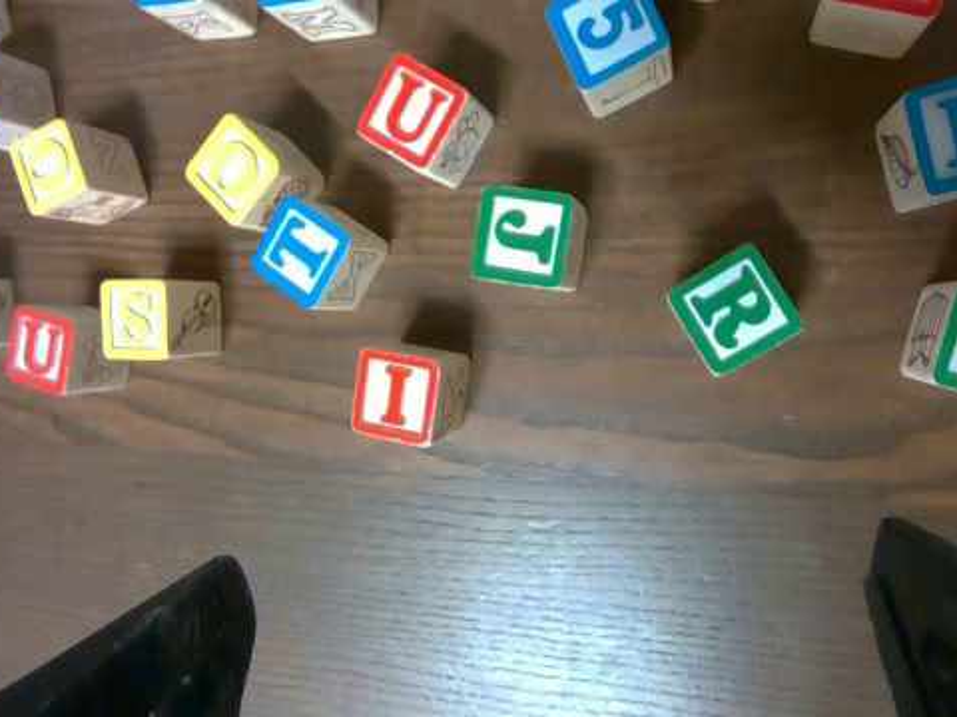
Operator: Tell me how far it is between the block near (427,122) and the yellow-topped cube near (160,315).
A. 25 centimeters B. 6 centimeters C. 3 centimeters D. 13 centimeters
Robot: D
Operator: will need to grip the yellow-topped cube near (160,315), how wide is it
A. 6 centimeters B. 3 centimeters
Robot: B
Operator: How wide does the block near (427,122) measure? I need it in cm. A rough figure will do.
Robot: 4 centimeters.
